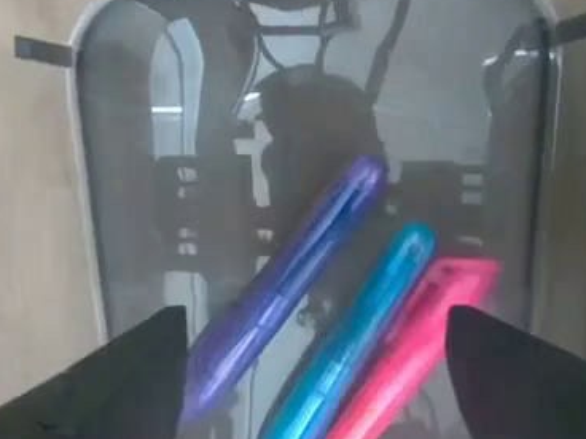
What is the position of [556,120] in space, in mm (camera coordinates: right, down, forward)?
(65, -25, 131)

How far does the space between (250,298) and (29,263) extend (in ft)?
0.214

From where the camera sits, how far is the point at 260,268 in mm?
142

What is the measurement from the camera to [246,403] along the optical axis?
151 millimetres

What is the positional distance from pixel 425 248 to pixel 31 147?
4.24 inches

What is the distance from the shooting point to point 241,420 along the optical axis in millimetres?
152

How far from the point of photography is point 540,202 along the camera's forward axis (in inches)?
5.34

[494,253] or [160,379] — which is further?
[494,253]

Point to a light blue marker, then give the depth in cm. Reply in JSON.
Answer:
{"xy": [343, 355], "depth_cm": 13.1}

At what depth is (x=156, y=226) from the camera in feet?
0.462

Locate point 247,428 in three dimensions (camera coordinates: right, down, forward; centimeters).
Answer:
(-1.4, 6.3, 15.3)

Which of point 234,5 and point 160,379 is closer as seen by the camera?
point 160,379

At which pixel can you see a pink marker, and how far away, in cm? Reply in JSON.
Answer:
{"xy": [390, 379], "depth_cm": 13.2}

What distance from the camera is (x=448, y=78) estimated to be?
0.130 m

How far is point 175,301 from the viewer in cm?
14.5

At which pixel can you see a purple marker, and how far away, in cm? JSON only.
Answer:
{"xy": [284, 287], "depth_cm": 13.0}

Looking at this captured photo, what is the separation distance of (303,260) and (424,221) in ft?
0.113

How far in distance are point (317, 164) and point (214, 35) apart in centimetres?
4.2

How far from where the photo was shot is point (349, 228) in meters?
0.132
